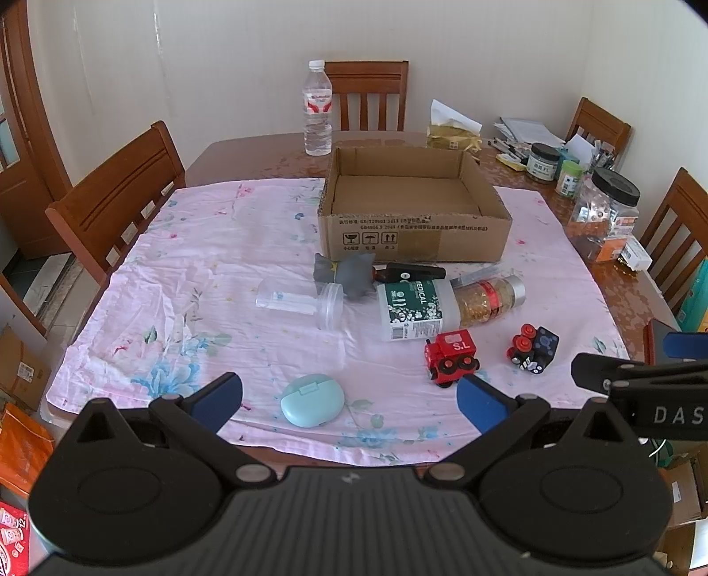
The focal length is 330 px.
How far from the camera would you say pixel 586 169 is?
0.520 m

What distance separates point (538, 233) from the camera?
0.493 m

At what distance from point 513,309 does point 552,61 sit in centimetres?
150.9

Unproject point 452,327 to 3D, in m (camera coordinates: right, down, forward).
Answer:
(0.105, 0.031, 0.331)

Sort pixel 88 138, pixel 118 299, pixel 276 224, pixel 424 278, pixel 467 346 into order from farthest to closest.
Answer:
pixel 88 138, pixel 276 224, pixel 118 299, pixel 424 278, pixel 467 346

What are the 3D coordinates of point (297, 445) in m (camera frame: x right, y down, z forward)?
(-0.048, 0.133, 0.273)

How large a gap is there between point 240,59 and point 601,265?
1504 millimetres

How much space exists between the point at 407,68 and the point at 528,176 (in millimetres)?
853

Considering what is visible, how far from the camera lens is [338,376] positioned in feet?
1.073

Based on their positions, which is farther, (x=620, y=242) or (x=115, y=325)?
(x=620, y=242)

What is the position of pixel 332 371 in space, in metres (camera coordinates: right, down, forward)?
(-0.018, 0.076, 0.331)

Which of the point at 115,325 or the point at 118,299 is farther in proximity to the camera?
the point at 118,299

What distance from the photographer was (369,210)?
1.656 ft

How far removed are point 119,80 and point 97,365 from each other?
1.620 metres

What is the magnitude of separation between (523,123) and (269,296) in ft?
4.880

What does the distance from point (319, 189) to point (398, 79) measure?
0.964 m

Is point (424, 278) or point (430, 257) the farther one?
point (430, 257)

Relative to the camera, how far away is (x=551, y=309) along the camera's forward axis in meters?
0.380

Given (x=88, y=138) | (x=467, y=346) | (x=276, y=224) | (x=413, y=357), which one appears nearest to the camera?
(x=467, y=346)

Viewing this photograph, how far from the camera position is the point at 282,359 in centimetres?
34.2

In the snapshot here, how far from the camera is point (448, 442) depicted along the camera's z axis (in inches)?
10.78

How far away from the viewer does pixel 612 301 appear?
1.276ft

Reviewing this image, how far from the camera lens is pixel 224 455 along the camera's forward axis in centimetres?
6.5
